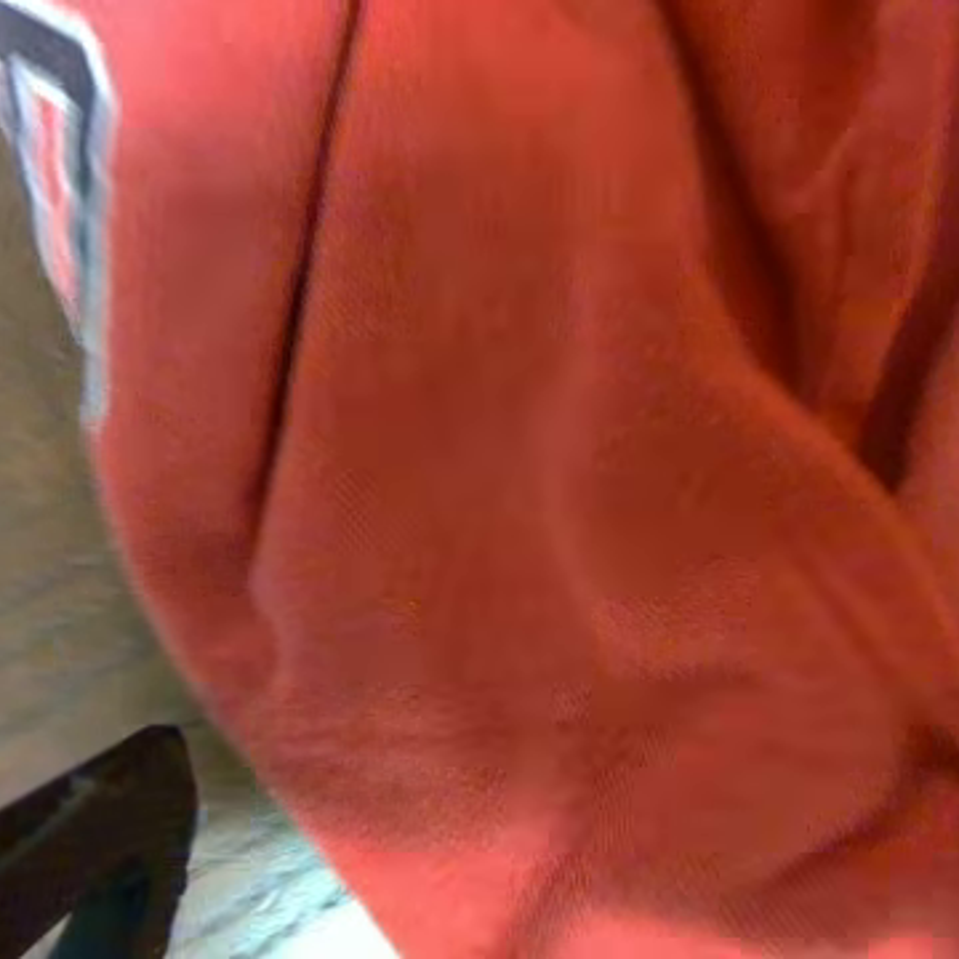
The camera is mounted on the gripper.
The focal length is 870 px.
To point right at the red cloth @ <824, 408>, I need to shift 27 mm right and 38 mm up.
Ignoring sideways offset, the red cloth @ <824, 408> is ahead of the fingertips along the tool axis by 19 mm.
